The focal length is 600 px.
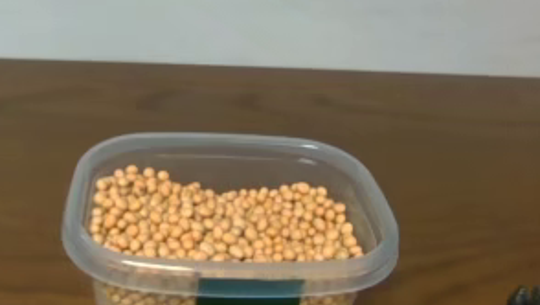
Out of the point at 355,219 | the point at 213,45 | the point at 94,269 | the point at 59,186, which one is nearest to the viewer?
the point at 94,269

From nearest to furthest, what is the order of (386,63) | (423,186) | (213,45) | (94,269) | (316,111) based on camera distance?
(94,269) < (423,186) < (316,111) < (213,45) < (386,63)

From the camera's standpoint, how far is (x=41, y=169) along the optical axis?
1.392ft

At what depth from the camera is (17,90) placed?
1.724 ft

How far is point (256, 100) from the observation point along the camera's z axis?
1.858ft

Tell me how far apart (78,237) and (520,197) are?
1.135ft

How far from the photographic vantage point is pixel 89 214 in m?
0.29

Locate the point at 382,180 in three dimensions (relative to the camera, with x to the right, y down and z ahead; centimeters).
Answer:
(8.4, 2.2, 47.0)

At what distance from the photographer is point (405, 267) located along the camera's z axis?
387mm

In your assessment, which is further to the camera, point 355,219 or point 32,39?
point 32,39

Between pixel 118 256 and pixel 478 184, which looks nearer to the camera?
pixel 118 256

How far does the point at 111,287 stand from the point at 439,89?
1.518ft

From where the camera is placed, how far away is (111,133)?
484 mm

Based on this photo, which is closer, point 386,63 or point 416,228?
point 416,228

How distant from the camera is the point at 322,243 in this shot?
1.032 feet

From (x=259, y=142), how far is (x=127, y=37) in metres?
0.30

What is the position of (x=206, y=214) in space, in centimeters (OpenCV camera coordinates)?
(-3.5, 3.3, 31.9)

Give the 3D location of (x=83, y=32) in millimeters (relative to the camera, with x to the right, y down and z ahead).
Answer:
(-188, -121, 580)

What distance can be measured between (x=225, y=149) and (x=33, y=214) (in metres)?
0.14

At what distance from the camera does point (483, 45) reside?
66.6 cm

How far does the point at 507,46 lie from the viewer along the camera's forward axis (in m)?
0.67

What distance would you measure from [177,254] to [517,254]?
0.24m

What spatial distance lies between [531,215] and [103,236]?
319mm
